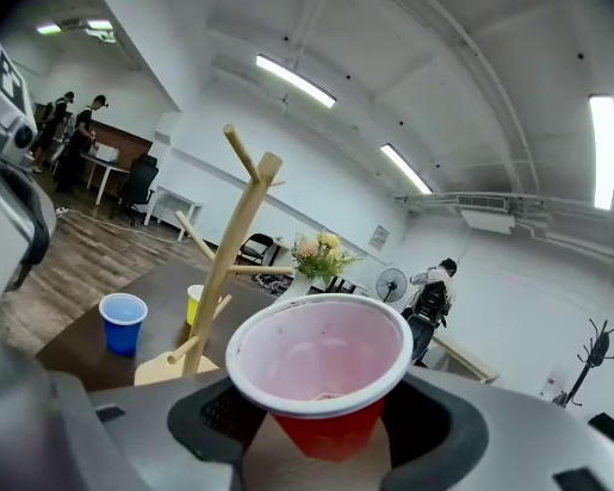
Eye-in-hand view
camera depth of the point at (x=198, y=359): 0.18 m
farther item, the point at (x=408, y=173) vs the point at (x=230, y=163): The point at (x=230, y=163)
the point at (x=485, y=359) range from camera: 1.49 m
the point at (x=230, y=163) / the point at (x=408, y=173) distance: 3.09 m
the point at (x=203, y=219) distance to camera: 3.32 m
